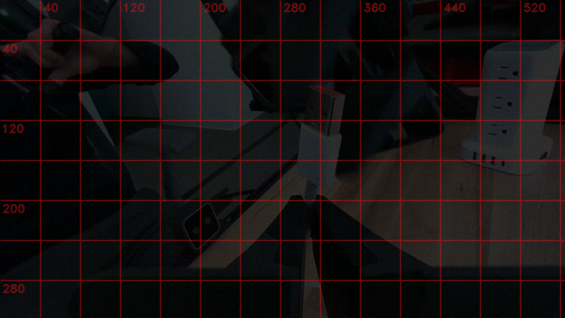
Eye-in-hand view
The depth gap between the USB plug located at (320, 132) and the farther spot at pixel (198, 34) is 96.6 inches.
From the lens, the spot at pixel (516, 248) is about 10.4 inches away.
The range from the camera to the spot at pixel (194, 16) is 97.1 inches.
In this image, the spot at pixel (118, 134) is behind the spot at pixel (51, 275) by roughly 103.9 inches.
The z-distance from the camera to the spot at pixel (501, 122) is 13.7 inches.
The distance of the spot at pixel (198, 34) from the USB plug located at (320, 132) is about 110.0 inches.
